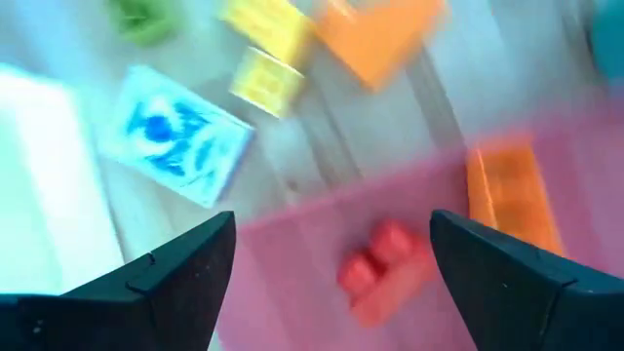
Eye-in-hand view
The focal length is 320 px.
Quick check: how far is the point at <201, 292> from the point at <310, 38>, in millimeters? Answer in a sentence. The estimated distance from the point at <310, 38> to the point at <201, 292> is 183 millimeters.
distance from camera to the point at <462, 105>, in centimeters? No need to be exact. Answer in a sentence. From where the picture was taken, the point at <462, 105> is about 21 centimeters away.
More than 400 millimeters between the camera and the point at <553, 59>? no
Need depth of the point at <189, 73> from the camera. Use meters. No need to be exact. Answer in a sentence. From the lens, the point at <189, 73> is about 0.23 meters away.
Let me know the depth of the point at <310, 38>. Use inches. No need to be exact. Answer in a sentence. The point at <310, 38> sits 8 inches from the camera.
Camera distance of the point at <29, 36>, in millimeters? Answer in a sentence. In camera coordinates, the point at <29, 36> has a depth of 240 millimeters.
